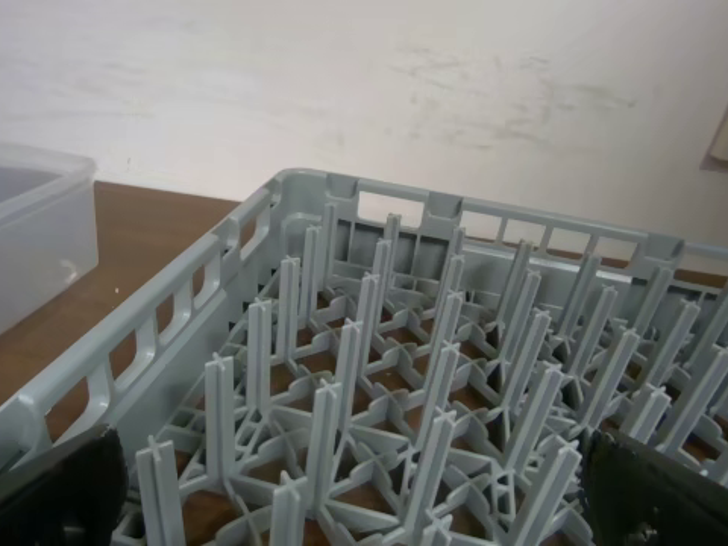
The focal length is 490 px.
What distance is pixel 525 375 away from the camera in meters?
0.33

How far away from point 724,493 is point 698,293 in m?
0.46

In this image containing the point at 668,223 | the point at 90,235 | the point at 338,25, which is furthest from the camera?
the point at 668,223

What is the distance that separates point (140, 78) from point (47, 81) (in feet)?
0.39

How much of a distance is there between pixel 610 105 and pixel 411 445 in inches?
18.24

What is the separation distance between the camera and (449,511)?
0.27m

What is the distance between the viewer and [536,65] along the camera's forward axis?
543mm

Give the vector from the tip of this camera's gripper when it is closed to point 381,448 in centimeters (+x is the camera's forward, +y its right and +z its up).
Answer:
(20.7, 1.3, -7.3)

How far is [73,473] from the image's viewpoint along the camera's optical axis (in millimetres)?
77

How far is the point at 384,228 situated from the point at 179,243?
218 millimetres

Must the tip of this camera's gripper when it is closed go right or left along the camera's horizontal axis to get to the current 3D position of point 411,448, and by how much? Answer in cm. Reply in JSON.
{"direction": "right", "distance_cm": 3.1}

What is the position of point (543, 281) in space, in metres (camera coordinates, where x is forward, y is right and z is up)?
(0.461, 0.167, -0.008)

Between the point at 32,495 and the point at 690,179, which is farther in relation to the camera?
the point at 690,179

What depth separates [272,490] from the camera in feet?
0.84

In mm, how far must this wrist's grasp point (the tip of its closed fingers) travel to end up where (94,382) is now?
178

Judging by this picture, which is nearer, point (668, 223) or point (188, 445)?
point (188, 445)

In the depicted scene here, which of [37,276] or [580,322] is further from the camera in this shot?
[580,322]

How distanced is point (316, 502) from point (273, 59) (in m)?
0.48

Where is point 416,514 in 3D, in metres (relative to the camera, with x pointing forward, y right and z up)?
(0.242, 0.026, -0.119)

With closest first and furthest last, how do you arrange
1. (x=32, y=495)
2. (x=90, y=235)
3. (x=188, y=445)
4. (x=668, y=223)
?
1. (x=32, y=495)
2. (x=188, y=445)
3. (x=90, y=235)
4. (x=668, y=223)

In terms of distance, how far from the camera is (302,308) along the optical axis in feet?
1.28

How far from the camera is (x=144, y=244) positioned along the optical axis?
499 millimetres

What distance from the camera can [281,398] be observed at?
0.32 meters

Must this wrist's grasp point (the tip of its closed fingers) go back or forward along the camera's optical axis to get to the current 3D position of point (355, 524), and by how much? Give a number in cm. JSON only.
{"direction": "forward", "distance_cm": 15.7}

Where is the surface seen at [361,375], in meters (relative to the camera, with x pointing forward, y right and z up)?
(0.347, -0.002, -0.072)

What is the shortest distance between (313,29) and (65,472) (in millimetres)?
552

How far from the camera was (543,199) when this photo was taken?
0.61 meters
